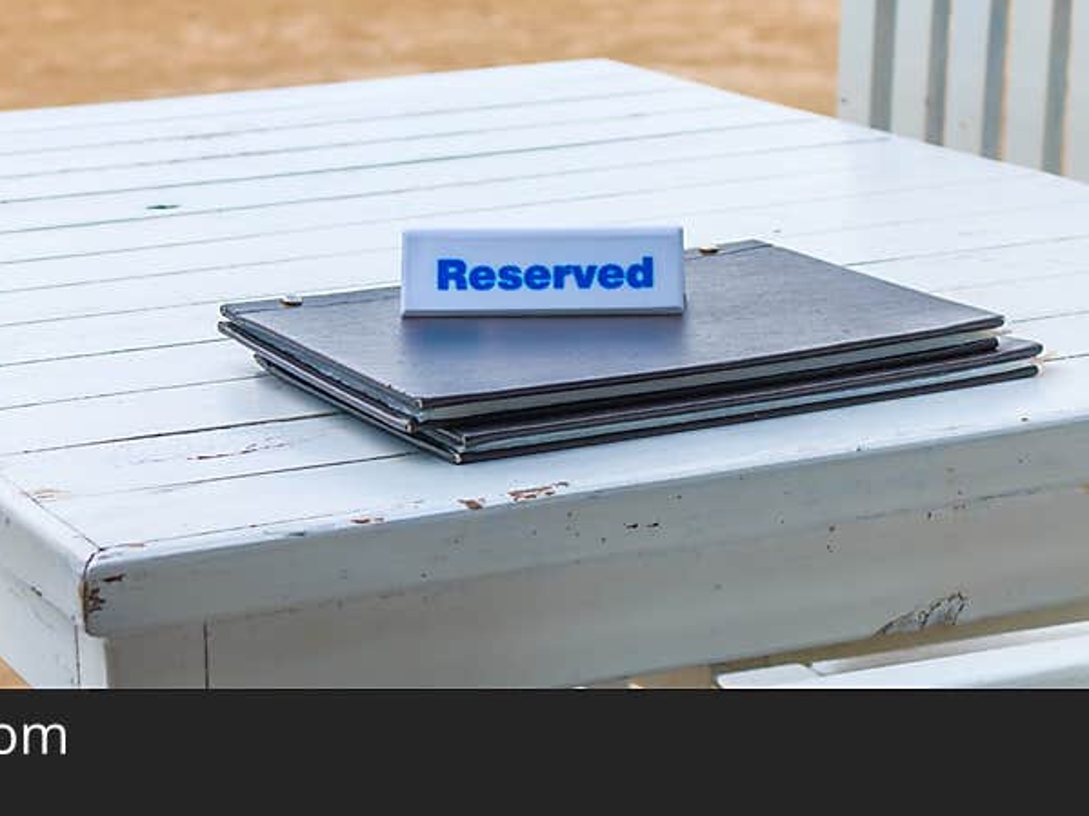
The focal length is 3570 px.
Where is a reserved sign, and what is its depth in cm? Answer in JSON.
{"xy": [542, 271], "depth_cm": 170.5}
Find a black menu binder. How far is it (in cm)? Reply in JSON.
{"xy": [633, 357], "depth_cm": 164.8}
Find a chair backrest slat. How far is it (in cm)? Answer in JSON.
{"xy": [915, 48], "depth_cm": 261.1}
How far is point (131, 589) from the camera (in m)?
1.50
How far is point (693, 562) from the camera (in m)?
1.61
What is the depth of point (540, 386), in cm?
160.3
